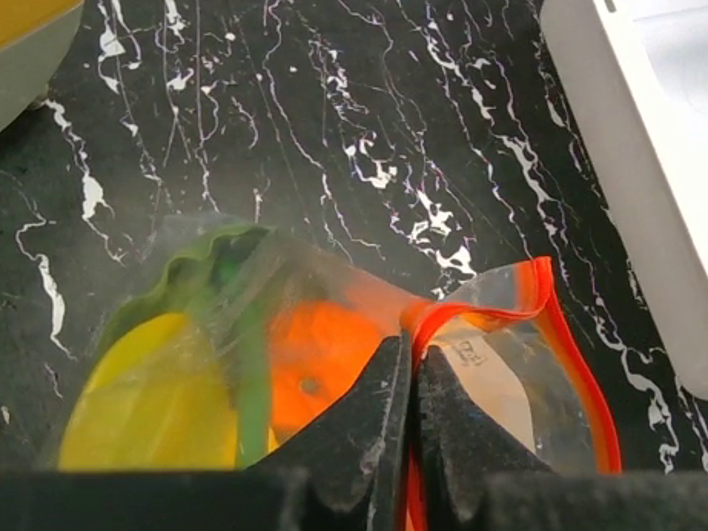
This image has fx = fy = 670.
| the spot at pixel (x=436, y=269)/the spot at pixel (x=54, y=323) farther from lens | spot at pixel (x=436, y=269) |
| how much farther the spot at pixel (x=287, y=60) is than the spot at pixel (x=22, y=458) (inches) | 5 |
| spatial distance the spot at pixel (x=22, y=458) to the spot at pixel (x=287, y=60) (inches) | 12 |
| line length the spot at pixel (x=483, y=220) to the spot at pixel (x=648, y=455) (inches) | 9 |
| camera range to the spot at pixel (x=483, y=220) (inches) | 20 |
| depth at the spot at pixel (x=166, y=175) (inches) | 17 |
